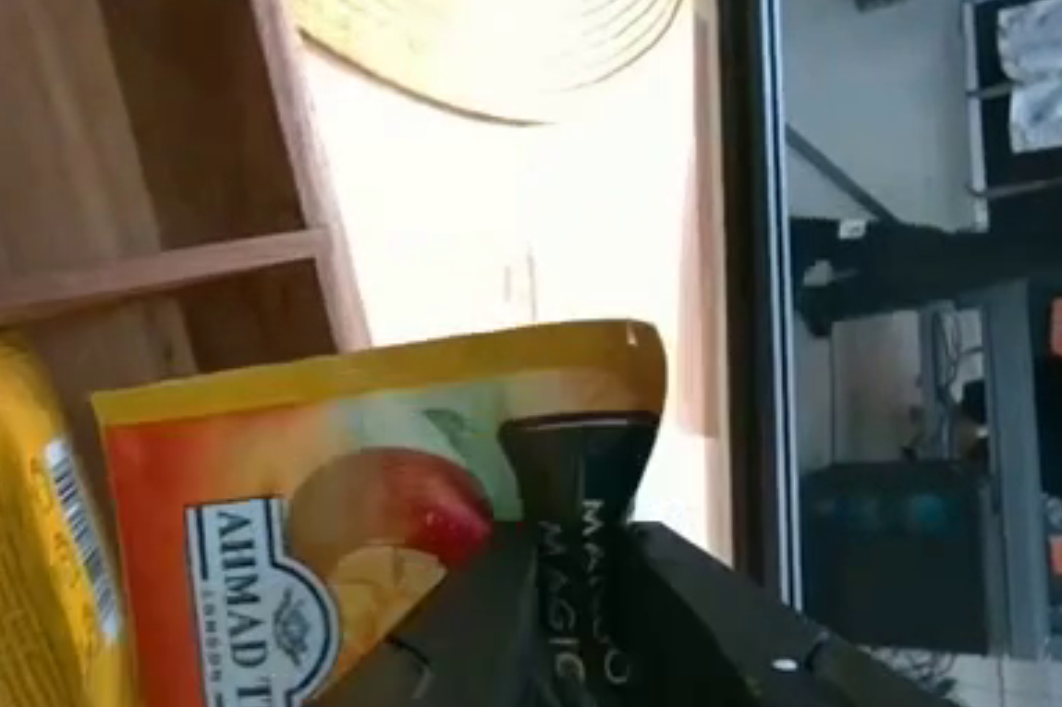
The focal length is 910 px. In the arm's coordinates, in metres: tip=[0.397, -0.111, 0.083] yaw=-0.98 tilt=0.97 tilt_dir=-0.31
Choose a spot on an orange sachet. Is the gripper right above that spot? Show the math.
Orange sachet: pixel (356, 566)
Where the gripper would land: (196, 576)
Error right in the image ~ -0.021 m (measured in the arm's xy plane; from this camera angle, the point appears right of the landing spot)
Error up in the image ~ 0.001 m
Image right, in the arm's axes = (cos(yaw), sin(yaw)) = (cos(-0.98), sin(-0.98)) = (0.557, -0.830)
Image up, in the arm's axes = (-sin(yaw), cos(yaw)) = (0.830, 0.557)
Move = error right * image right + error up * image up = -0.021 * (0.557, -0.830) + 0.001 * (0.830, 0.557) = (-0.011, 0.018) m
Target = tip + move = (0.397, -0.111) + (-0.011, 0.018) = (0.386, -0.093) m
Distance to move = sqrt((-0.011)**2 + 0.018**2) = 0.021 m
Lined up (within 0.02 m)? 0.021 >= 0.02, so no
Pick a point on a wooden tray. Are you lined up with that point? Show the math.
Wooden tray: pixel (45, 115)
Where the gripper would land: (196, 576)
Error right in the image ~ -0.037 m
Error up in the image ~ 0.076 m
Image right, in the arm's axes = (cos(yaw), sin(yaw)) = (cos(-0.98), sin(-0.98)) = (0.557, -0.830)
Image up, in the arm's axes = (-sin(yaw), cos(yaw)) = (0.830, 0.557)
Move = error right * image right + error up * image up = -0.037 * (0.557, -0.830) + 0.076 * (0.830, 0.557) = (0.042, 0.073) m
Target = tip + move = (0.397, -0.111) + (0.042, 0.073) = (0.439, -0.038) m
Distance to move = sqrt(0.042**2 + 0.073**2) = 0.084 m
Lined up (within 0.02 m)? 0.084 >= 0.02, so no
